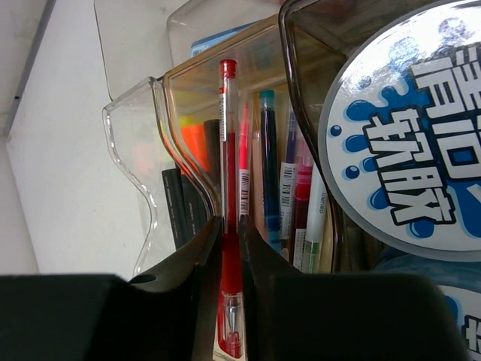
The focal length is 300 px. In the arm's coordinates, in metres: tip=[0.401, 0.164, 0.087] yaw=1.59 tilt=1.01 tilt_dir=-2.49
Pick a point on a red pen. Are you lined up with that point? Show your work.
Red pen: pixel (229, 317)
Going straight down, the gripper lands at: (279, 208)
Offset right in the image: about 0.013 m (as if seen from straight overhead; perspective puts the point's pixel left of the landing spot)
Offset up in the image: about -0.040 m
Image right, in the arm's axes = (cos(yaw), sin(yaw)) = (cos(1.59), sin(1.59)) = (-0.019, 1.000)
Image up, in the arm's axes = (-sin(yaw), cos(yaw)) = (-1.000, -0.019)
Move = offset right * image right + offset up * image up = 0.013 * (-0.019, 1.000) + (-0.040) * (-1.000, -0.019) = (0.040, 0.014) m
Target = tip + move = (0.401, 0.164) + (0.040, 0.014) = (0.441, 0.178) m
Distance to move = sqrt(0.040^2 + 0.014^2) = 0.042 m
Lined up (within 0.02 m)? 0.042 >= 0.02, so no
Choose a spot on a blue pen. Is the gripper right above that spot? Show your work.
Blue pen: pixel (267, 113)
Going straight down, the gripper lands at: (279, 208)
Offset right in the image: about -0.010 m
Offset up in the image: about 0.057 m
Image right, in the arm's axes = (cos(yaw), sin(yaw)) = (cos(1.59), sin(1.59)) = (-0.019, 1.000)
Image up, in the arm's axes = (-sin(yaw), cos(yaw)) = (-1.000, -0.019)
Move = offset right * image right + offset up * image up = -0.010 * (-0.019, 1.000) + 0.057 * (-1.000, -0.019) = (-0.057, -0.011) m
Target = tip + move = (0.401, 0.164) + (-0.057, -0.011) = (0.344, 0.153) m
Distance to move = sqrt((-0.057)^2 + (-0.011)^2) = 0.058 m
Lined up (within 0.02 m)? 0.058 >= 0.02, so no
